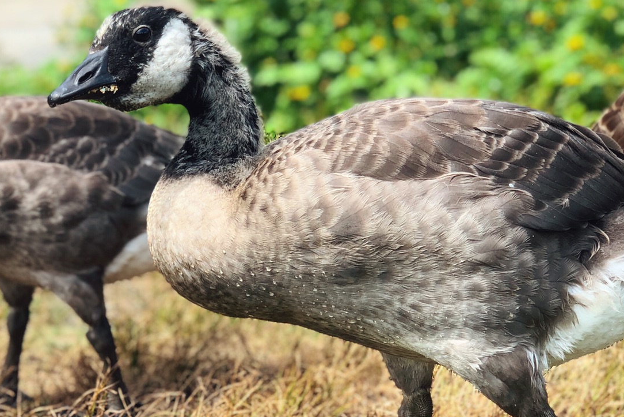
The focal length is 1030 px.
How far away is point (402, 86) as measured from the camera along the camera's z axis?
7.02 meters

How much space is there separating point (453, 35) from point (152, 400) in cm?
404

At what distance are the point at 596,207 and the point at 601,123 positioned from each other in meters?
1.51

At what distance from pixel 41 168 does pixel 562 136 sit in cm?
225

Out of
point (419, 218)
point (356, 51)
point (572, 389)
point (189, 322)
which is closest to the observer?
point (419, 218)

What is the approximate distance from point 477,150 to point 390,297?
0.53m

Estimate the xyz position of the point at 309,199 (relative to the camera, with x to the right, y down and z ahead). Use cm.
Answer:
(-1, -3, 306)

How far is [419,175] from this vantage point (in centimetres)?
313

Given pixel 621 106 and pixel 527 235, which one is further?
pixel 621 106

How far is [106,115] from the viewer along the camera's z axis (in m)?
4.83

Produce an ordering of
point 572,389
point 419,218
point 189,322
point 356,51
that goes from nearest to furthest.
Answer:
1. point 419,218
2. point 572,389
3. point 189,322
4. point 356,51

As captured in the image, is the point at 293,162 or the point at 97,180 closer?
the point at 293,162

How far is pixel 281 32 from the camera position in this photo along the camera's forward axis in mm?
7738

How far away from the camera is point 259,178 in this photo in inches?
126

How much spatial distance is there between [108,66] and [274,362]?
2118 millimetres

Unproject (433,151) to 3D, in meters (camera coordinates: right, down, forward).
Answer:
(0.37, -0.17, 3.19)

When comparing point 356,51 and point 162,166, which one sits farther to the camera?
point 356,51

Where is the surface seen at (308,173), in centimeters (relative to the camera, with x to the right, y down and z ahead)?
(-1, -10, 312)

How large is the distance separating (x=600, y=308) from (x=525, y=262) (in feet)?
0.97

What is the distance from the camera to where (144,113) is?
6924 mm

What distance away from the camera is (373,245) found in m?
3.02

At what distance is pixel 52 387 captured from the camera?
5052mm

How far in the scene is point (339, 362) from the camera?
4.88 metres
